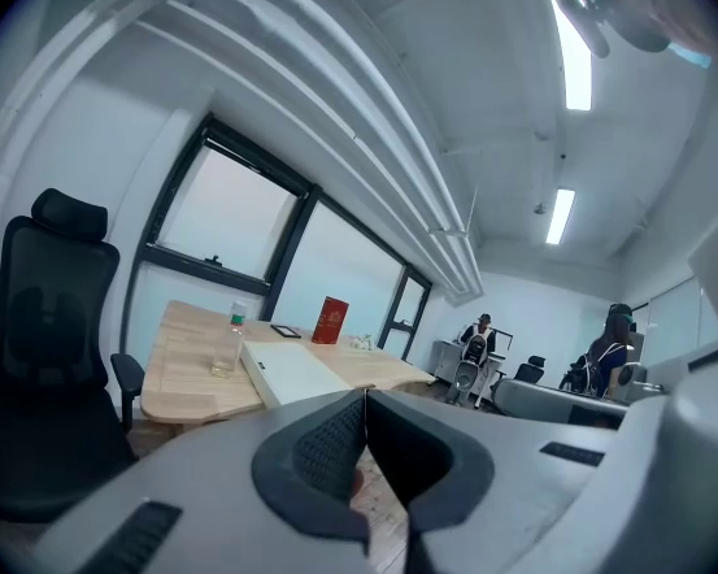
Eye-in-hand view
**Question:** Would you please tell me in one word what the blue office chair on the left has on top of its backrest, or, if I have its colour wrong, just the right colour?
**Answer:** Black

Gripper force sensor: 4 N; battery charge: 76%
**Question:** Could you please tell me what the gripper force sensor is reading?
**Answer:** The gripper force sensor is reading 4 N.

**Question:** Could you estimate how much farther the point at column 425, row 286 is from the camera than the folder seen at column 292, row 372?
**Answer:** About 250 cm.

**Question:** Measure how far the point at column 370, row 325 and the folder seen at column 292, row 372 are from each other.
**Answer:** About 189 cm, straight-line.

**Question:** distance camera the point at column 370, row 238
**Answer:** 200 cm from the camera.

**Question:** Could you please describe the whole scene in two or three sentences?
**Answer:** This is a wide-angle view of a bright room with white walls, dark-framed windows and exposed pipes near the ceiling. A desk by the windows holds a bottle, a red upright item and a few other things, with a black office chair beside it. Two people are in the background, and the dark jaws of a gripper are in the foreground.

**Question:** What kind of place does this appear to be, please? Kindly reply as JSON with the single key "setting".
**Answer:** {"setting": "office or workroom"}

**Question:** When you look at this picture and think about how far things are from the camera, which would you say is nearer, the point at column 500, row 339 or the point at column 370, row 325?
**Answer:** I'd say the point at column 370, row 325.

